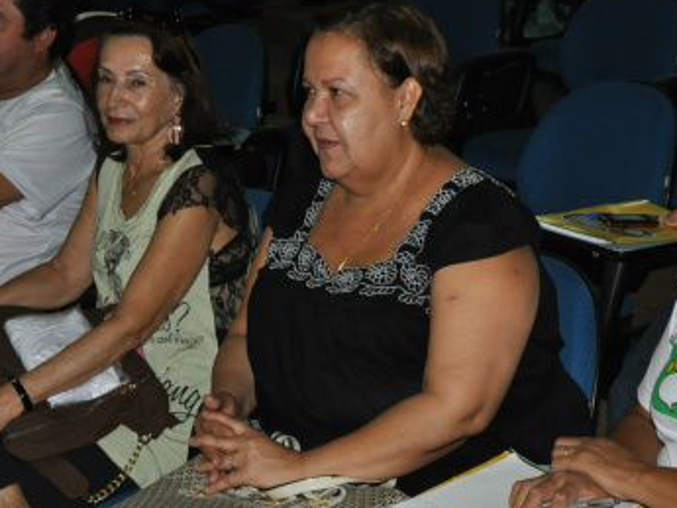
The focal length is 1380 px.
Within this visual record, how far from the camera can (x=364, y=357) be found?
2.12 m

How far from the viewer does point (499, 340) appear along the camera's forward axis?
1995mm

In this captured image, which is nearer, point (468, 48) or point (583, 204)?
point (583, 204)

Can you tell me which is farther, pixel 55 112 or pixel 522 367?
pixel 55 112

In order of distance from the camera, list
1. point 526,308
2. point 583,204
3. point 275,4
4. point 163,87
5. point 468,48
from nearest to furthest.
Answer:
point 526,308
point 163,87
point 583,204
point 468,48
point 275,4

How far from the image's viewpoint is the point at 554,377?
2.15m

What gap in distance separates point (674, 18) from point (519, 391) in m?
2.53

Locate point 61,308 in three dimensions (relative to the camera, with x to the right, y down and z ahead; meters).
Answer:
(-0.58, 0.12, 2.92)

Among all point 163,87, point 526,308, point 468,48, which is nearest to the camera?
point 526,308

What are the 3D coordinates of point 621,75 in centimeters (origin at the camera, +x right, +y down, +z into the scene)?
(90, -57, 443)

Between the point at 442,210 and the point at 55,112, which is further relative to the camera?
the point at 55,112

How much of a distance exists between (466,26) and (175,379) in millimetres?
2814

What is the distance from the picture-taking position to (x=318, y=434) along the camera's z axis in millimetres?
2173

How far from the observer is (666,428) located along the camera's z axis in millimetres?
1992

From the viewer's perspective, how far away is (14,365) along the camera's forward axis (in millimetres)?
2512

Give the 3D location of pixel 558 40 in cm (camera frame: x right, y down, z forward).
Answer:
(85, -82, 537)

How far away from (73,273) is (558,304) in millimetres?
1083

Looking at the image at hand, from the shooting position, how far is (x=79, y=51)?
337 centimetres

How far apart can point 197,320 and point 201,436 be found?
0.44m

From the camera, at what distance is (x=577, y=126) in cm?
341

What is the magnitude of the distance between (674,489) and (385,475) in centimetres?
43

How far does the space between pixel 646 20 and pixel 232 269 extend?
2352 mm

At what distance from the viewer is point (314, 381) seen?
7.02 feet
